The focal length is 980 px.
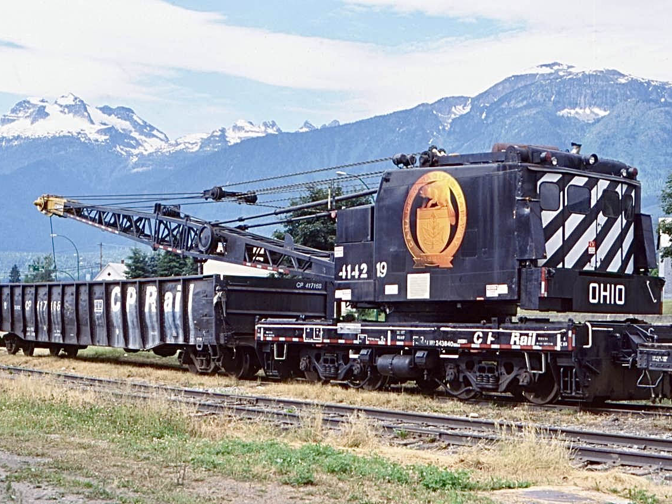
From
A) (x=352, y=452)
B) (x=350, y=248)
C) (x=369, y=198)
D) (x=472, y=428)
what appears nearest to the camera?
(x=352, y=452)

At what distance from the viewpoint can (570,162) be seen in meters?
17.6

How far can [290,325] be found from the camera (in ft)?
69.8

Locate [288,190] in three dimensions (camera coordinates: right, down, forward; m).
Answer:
(-1.31, -1.70, 27.21)

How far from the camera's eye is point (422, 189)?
59.8 feet

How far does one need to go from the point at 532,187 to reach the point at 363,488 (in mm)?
8879

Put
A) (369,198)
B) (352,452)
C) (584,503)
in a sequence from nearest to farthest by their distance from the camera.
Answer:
(584,503) → (352,452) → (369,198)

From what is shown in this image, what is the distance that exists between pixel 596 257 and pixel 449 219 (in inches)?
106

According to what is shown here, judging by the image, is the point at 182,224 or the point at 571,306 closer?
the point at 571,306

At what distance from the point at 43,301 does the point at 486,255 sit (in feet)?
65.3

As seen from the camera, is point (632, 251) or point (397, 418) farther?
point (632, 251)

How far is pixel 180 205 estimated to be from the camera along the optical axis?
104 feet

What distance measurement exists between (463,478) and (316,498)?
1667mm

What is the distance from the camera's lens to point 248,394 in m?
19.7

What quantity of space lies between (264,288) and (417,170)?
7798 millimetres

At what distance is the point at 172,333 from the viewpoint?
25955 millimetres

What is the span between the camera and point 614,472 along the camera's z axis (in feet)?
35.2

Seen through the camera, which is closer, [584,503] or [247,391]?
[584,503]

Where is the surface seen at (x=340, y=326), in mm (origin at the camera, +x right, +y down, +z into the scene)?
(84, 1501, 19797)

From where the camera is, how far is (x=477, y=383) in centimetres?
1746

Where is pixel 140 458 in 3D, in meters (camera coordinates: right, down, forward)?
(-2.12, 2.24, 10.67)

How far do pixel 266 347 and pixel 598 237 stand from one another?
27.6ft

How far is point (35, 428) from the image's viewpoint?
12977 millimetres
